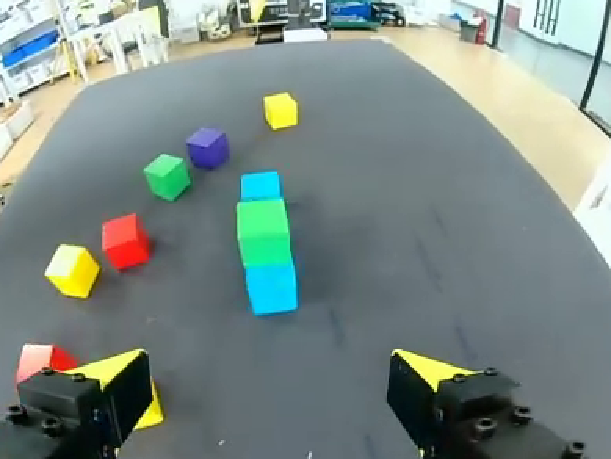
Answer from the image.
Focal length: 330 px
> In three-dimensional space, how far apart are the surface at (347, 440) and the surface at (278, 122) in mm? No need to be exact.
330 millimetres.
> How much farther from the viewer is the surface at (347, 25) than the surface at (180, 406) in mm? No need to be exact.
3244 millimetres.
> The surface at (495, 35) from the surface at (347, 25), distance in mm? No need to be exact.
2043 millimetres.
